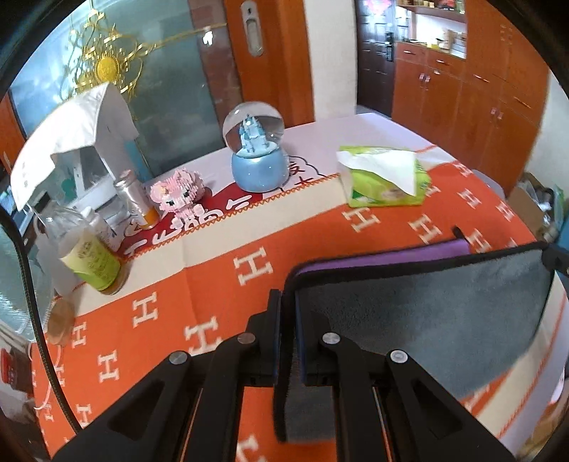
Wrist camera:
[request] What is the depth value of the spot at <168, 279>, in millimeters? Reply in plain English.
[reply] Measured from the camera, the spot at <168, 279> is 286 mm away.
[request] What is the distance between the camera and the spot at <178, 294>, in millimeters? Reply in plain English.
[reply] The distance between the lens and the spot at <178, 294> is 270 mm.
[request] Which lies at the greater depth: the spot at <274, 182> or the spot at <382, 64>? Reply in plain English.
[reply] Of the two, the spot at <274, 182> and the spot at <382, 64>, the farther is the spot at <382, 64>.
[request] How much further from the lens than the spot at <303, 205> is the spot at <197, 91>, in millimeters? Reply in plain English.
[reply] Relative to the camera, the spot at <197, 91> is deeper than the spot at <303, 205> by 85 mm.
